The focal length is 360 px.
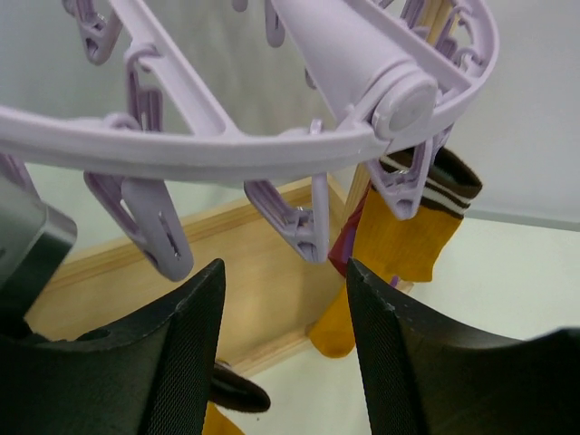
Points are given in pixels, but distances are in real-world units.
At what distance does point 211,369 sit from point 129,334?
0.06 m

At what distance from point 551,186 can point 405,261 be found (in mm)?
438

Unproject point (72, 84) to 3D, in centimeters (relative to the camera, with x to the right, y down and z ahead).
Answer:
(-33.2, -20.6, 54.0)

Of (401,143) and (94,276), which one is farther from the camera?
(94,276)

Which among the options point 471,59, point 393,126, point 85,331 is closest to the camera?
point 393,126

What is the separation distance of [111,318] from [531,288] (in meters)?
0.63

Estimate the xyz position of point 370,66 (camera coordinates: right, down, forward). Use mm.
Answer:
(32, -58, 136)

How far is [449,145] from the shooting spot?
0.55 meters

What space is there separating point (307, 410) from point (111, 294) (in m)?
0.30

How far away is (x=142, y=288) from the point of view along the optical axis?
0.50 m

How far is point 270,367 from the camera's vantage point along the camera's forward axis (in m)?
0.45

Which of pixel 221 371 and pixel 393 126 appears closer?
pixel 393 126

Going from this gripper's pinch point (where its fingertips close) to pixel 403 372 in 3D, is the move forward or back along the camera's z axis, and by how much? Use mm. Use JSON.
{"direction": "back", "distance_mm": 72}

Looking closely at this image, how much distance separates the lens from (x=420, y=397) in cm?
6.7

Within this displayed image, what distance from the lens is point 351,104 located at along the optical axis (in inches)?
5.54

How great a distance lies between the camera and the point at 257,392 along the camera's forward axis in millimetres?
192

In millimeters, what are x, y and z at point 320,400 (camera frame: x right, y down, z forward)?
(39, 223, 433)

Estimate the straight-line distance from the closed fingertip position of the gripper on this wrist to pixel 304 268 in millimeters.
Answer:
396

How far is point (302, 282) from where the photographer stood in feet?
1.73

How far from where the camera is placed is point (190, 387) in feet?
0.32

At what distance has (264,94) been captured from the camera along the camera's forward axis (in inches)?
20.88

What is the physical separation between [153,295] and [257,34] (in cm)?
38.3

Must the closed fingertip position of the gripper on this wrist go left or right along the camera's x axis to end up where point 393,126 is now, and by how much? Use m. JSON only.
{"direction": "right", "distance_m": 0.043}

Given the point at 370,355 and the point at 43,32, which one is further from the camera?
the point at 43,32

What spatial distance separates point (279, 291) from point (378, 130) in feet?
1.33

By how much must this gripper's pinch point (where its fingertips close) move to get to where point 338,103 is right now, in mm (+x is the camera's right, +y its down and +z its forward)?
(23, -68, -3)

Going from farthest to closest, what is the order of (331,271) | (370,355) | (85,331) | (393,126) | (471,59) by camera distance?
(331,271), (85,331), (471,59), (393,126), (370,355)
